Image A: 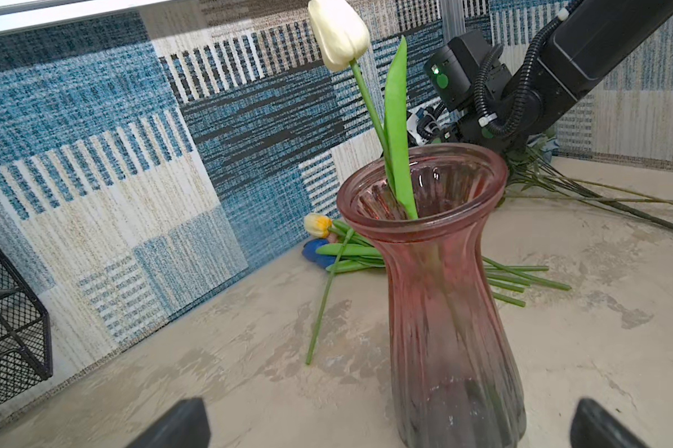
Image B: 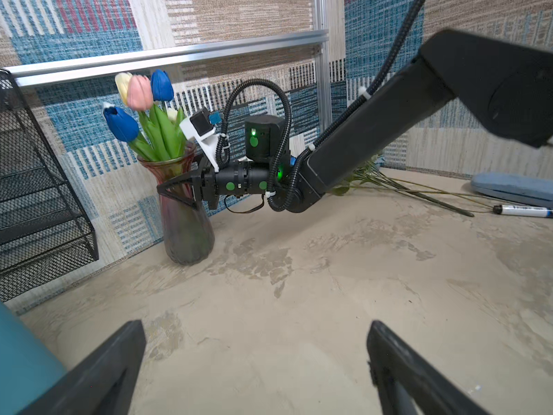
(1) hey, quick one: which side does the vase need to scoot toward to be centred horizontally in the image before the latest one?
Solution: left
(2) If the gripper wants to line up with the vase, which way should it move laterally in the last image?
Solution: left
